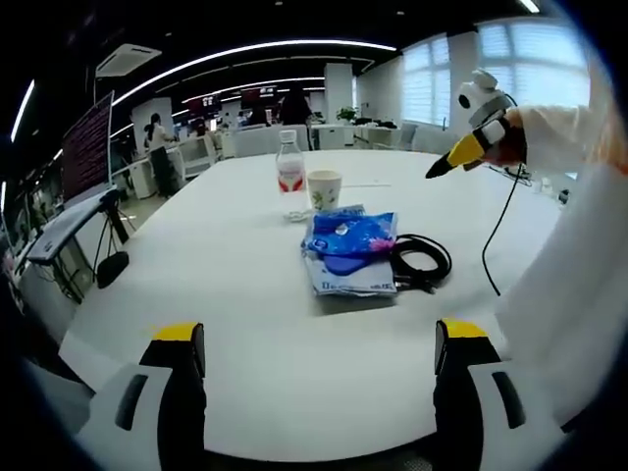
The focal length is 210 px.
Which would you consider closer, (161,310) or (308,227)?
(161,310)

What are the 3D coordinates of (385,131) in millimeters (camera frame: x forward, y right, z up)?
(3099, 1103, 1715)

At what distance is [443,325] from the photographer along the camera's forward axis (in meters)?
0.086

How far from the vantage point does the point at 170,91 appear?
3456 mm

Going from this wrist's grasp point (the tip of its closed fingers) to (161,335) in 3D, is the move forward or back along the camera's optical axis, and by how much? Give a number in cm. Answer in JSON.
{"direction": "back", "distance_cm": 5.4}

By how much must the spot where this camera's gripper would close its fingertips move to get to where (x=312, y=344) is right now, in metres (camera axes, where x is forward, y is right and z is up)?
(0.071, -0.005, -0.067)

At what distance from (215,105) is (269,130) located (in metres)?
2.854

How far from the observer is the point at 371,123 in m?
3.249

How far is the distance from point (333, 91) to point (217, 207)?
592.3 centimetres

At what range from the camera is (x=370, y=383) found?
154 mm

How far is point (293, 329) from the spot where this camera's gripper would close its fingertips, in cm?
10.9

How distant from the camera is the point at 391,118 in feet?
13.930

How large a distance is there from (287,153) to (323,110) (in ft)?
19.653

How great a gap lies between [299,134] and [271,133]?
6.77 inches

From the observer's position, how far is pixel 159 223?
0.446 m

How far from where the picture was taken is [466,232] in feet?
1.192

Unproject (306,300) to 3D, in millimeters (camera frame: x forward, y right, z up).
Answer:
(248, -17, -84)

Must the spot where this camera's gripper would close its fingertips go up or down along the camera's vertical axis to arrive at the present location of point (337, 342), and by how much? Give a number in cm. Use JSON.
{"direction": "down", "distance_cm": 6.5}

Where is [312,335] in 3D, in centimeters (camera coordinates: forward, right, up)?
(20.6, -0.8, -11.0)

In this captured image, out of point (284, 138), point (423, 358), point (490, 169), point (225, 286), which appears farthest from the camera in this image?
point (490, 169)

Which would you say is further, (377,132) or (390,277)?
(377,132)

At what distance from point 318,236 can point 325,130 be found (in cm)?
312.0

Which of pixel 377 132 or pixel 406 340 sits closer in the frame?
pixel 406 340

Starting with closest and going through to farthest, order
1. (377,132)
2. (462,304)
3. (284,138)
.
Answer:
(462,304) < (284,138) < (377,132)

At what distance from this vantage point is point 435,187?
58.1cm

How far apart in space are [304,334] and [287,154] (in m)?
0.292

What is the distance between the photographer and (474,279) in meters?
0.252
